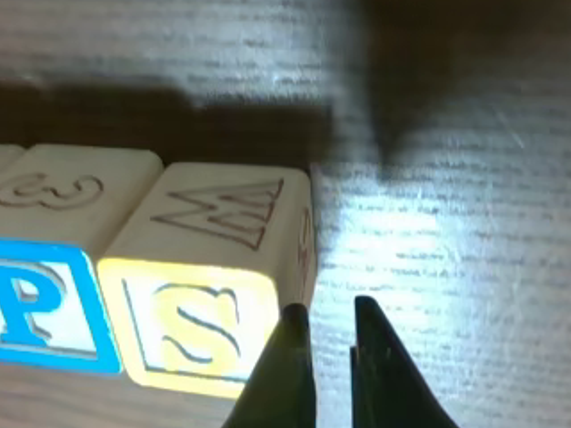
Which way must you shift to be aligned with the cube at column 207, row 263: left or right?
left
